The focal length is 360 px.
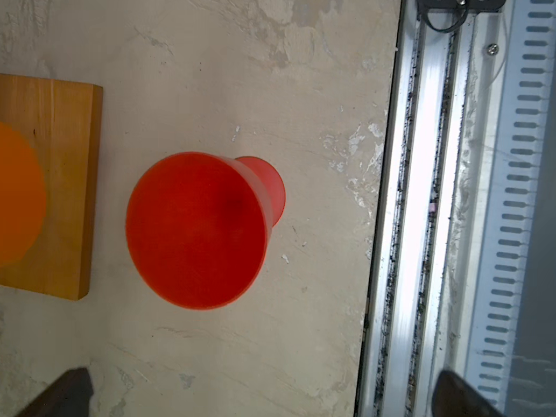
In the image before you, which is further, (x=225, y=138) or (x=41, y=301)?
(x=41, y=301)

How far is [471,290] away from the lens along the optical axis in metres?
0.353

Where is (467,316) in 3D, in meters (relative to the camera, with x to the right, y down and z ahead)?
(0.176, 0.093, 0.357)

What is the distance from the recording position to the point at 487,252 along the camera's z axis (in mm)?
347

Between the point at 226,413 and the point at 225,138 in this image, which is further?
the point at 226,413

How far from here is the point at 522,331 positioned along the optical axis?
0.353 meters

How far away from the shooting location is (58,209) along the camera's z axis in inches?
14.49

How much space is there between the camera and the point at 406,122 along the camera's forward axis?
345mm

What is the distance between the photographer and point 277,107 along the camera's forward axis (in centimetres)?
35.0

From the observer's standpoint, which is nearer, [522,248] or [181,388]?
[522,248]

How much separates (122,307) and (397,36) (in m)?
0.382

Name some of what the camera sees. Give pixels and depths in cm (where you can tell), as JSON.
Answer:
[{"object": "metal rail", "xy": [416, 185], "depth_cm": 34.9}, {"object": "red wine glass", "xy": [198, 231]}]

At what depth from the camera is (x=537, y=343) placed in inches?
13.87

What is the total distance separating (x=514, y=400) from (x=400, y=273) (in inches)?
5.85

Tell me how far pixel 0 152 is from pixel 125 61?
0.725ft

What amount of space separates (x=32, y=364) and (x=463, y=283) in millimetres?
476

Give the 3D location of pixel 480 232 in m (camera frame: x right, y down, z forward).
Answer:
(0.184, 0.019, 0.346)

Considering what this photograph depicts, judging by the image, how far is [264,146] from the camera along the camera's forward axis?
1.170ft
